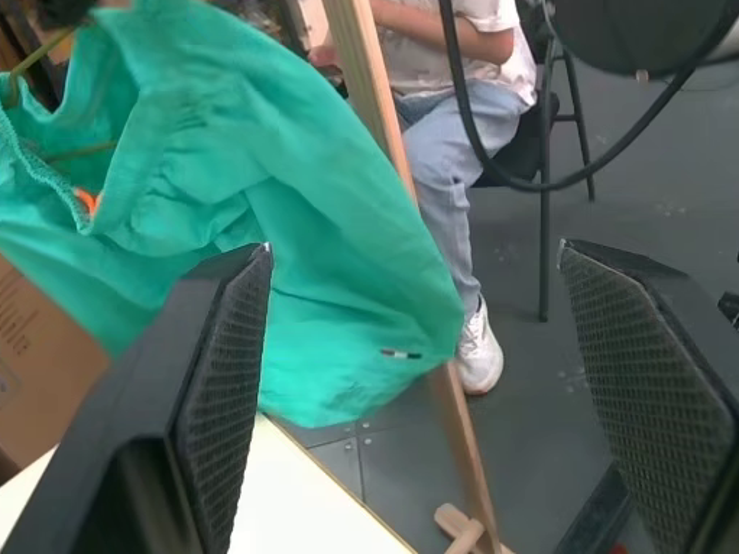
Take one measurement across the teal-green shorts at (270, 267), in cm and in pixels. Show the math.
Physical size ~ 29.2 cm
Endpoints: (67, 76), (401, 390)
Size in the image = sqrt((401 - 67)**2 + (390 - 76)**2) = 458 px
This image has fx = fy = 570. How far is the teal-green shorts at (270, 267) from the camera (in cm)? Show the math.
Depth = focal length * physical size / size in the image = 570 * 29.2 / 458 = 36.3 cm
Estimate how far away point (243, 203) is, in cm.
36.6
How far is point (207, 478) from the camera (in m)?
0.066
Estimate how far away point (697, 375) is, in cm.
6.5
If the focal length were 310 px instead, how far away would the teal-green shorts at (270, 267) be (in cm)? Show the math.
Depth = focal length * physical size / size in the image = 310 * 29.2 / 458 = 19.8 cm
